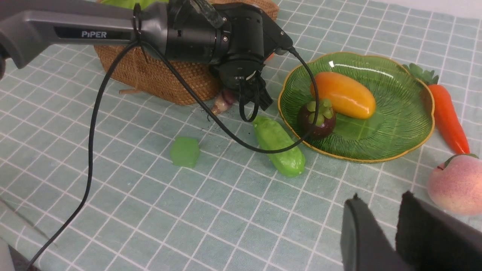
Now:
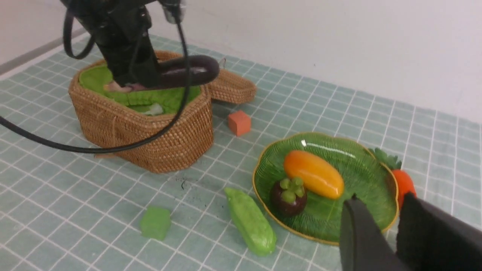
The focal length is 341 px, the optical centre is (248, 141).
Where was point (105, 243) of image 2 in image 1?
[139, 173]
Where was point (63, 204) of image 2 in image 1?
[94, 140]
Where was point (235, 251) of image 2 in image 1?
[264, 174]
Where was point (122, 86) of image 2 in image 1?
moved
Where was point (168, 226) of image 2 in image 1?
[198, 154]
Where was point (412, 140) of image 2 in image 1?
[451, 54]
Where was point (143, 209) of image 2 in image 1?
[171, 140]
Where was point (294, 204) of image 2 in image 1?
[323, 126]
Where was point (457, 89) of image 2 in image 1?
out of view
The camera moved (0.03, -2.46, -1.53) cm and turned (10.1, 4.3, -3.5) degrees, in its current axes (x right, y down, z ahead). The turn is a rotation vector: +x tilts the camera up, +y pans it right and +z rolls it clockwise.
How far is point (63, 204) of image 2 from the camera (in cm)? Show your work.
In image 1: (94, 140)
Lens distortion: small
Without the rotation = (94, 140) rotated by (-10.1, -4.3, 3.5) degrees = (58, 191)
Shift in y = 191 - 204 = -13 px
Pixels from centre = 191 - 141 = 50 px
Depth = (focal length × move down - pixels from centre × move ahead) / shift = (341 × (-2.46) - 50 × (-1.53)) / (-13) = (-838.86 - (-76.5)) / (-13) = -762.36 / (-13) = 58.6 cm
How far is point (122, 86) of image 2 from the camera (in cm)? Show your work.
In image 1: it moved, so can't triangulate
Estimated depth ≈ 46.1 cm
